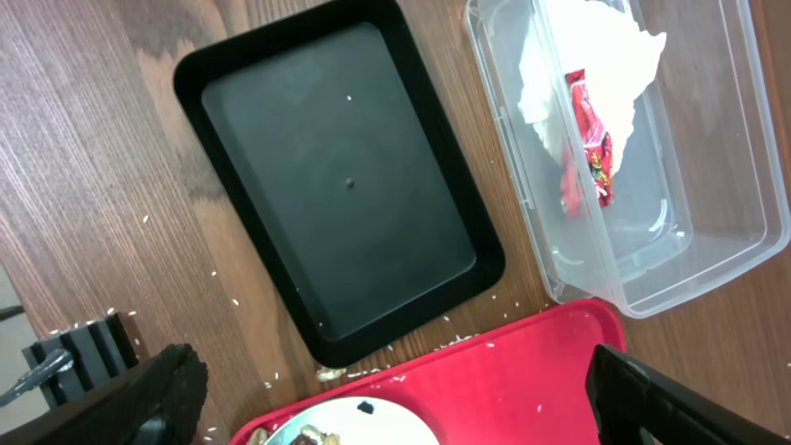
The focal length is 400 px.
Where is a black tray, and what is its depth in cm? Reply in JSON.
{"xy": [309, 99], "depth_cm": 34.5}
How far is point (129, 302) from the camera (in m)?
0.323
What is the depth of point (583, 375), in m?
0.424
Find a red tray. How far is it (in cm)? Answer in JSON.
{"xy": [492, 389], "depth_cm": 40.0}
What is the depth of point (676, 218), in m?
0.432
